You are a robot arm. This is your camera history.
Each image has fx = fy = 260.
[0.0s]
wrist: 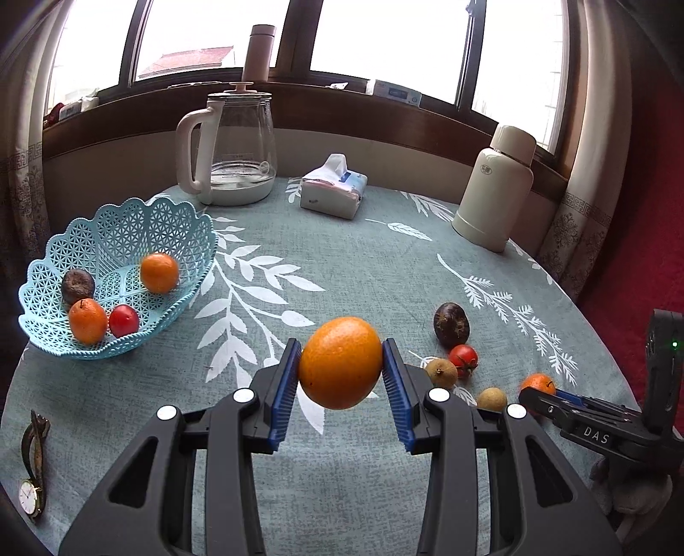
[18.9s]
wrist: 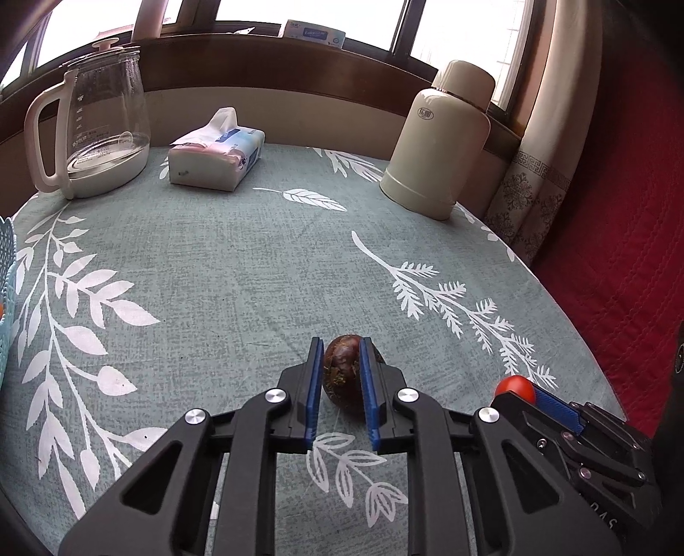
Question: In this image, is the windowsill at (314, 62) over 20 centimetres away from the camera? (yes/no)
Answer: Yes.

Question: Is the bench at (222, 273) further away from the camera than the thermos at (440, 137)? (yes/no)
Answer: No.

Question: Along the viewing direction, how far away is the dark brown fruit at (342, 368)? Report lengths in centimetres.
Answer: Somewhere near 13 centimetres.

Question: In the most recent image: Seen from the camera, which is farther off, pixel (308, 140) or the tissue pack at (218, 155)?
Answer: Pixel (308, 140) lies farther out.

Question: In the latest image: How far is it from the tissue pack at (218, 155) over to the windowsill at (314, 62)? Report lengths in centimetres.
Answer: The distance is about 34 centimetres.

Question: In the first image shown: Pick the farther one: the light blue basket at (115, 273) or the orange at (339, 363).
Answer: It's the light blue basket.

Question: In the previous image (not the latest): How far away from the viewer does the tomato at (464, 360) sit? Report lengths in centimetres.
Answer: Maybe 20 centimetres.

